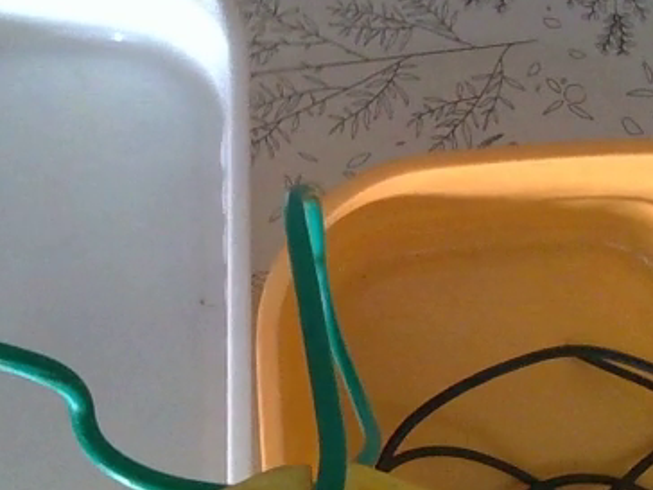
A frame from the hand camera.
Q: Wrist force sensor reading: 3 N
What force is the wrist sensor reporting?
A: The wrist sensor is reporting a force of 3 N.
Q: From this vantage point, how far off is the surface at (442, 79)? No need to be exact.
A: 26 centimetres
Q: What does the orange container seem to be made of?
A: It seems to be made of plastic.
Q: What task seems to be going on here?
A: Moving cables between containers
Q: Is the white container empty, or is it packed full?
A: Mostly empty
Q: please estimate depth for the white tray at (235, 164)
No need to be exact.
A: 18 centimetres
